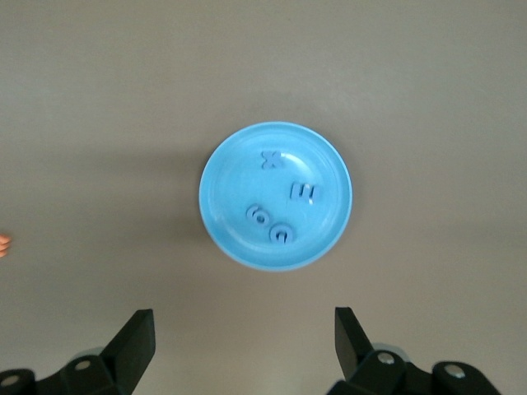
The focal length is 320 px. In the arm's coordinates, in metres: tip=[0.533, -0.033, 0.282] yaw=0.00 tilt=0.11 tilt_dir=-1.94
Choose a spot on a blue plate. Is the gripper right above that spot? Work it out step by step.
Blue plate: at (277, 193)
Spot straight below the gripper: (263, 198)
Offset right in the picture ~ 0.019 m
Offset up in the picture ~ 0.006 m
Picture right, in the arm's axes = (cos(yaw), sin(yaw)) = (cos(0.00), sin(0.00)) = (1.000, 0.000)
Picture up, in the arm's axes = (-sin(yaw), cos(yaw)) = (0.000, 1.000)
Move = offset right * picture right + offset up * picture up = 0.019 * (1.000, 0.000) + 0.006 * (0.000, 1.000) = (0.019, 0.006) m
New position = tip + move = (0.533, -0.033) + (0.019, 0.006) = (0.552, -0.027) m
Distance to move = sqrt(0.019**2 + 0.006**2) = 0.01992 m
Lined up (within 0.02 m)? 0.01992 < 0.02, so yes
